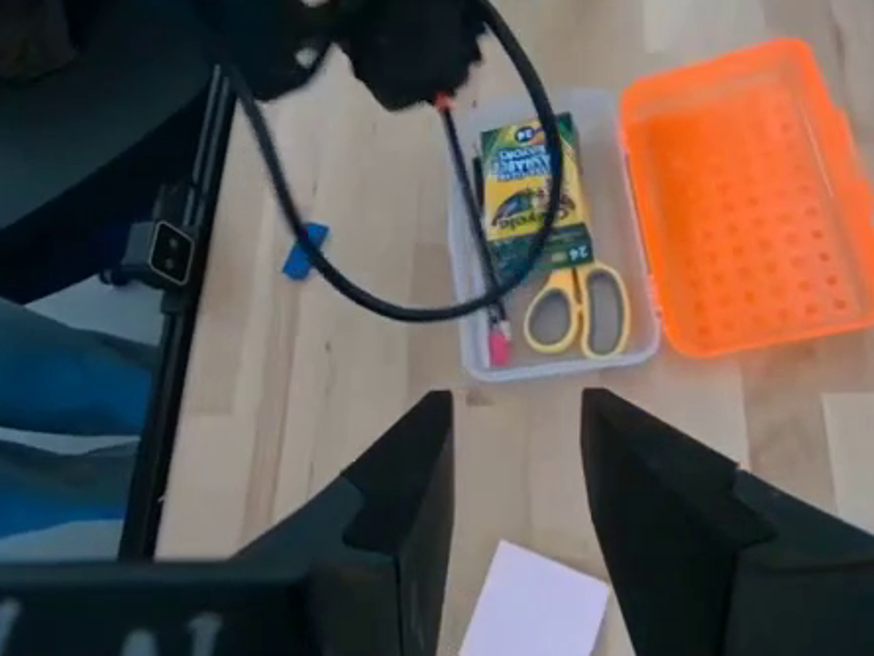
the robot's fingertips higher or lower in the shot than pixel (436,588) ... higher
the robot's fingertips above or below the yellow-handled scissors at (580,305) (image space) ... below
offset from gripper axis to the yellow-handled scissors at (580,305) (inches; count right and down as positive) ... 2.8, 3.9
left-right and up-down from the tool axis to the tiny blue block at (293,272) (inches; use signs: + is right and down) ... -5.9, 3.8
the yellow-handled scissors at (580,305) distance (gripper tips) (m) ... 0.351
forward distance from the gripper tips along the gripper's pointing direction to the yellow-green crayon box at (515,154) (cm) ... 38.8
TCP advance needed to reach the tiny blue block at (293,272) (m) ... 0.402
